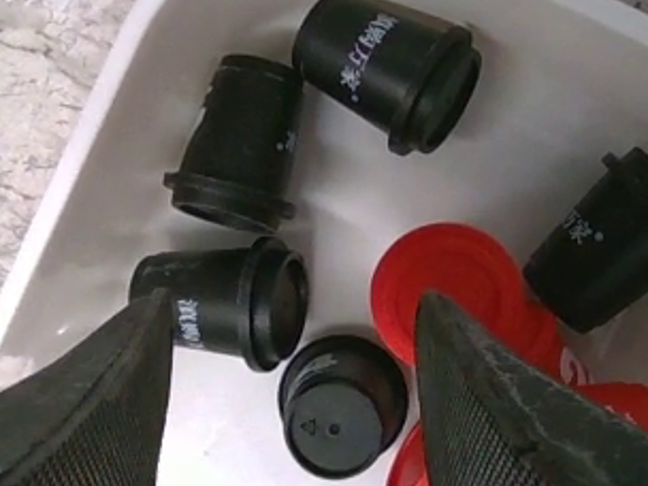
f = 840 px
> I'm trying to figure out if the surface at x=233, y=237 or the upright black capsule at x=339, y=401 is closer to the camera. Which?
The upright black capsule at x=339, y=401 is closer.
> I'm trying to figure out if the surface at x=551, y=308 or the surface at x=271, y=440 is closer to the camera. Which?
The surface at x=551, y=308 is closer.
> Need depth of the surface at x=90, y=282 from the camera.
Approximately 226 millimetres.
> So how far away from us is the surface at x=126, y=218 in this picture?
Somewhere near 228 millimetres.
